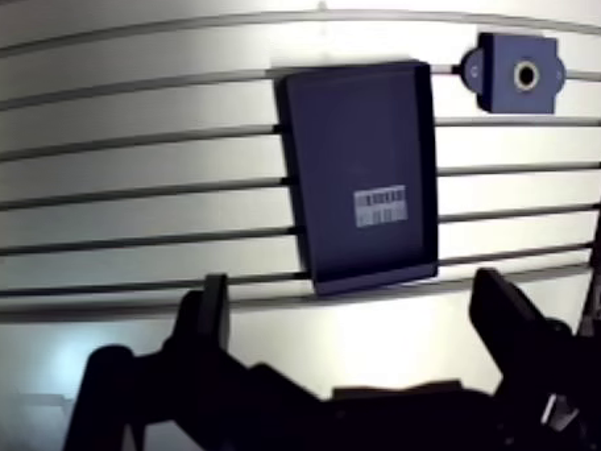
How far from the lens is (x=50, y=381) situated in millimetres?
513

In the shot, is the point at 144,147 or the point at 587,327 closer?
the point at 144,147

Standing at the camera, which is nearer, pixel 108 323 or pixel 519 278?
pixel 108 323

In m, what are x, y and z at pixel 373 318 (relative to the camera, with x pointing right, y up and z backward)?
(0.079, -0.099, -0.532)

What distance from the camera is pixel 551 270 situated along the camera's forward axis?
0.545 m

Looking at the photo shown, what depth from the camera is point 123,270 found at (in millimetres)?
482

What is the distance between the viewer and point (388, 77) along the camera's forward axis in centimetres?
43.5

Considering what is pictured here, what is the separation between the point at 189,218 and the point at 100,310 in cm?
14.3

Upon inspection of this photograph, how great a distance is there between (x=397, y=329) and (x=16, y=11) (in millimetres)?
500

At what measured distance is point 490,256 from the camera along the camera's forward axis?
53.2 centimetres

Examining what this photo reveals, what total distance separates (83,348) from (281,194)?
0.271 m

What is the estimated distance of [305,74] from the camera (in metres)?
0.415

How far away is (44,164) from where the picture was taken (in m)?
0.429

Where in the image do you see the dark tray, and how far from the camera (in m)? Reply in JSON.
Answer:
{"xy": [360, 170], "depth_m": 0.465}

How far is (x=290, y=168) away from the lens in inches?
18.18

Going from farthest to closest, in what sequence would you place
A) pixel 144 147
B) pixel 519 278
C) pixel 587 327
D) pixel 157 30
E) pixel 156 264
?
1. pixel 587 327
2. pixel 519 278
3. pixel 156 264
4. pixel 144 147
5. pixel 157 30

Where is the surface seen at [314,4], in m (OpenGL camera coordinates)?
(0.014, 0.189, -0.405)

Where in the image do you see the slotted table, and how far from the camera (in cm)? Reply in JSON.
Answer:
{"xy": [90, 150], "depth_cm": 43.4}

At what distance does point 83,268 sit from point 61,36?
22.9 cm
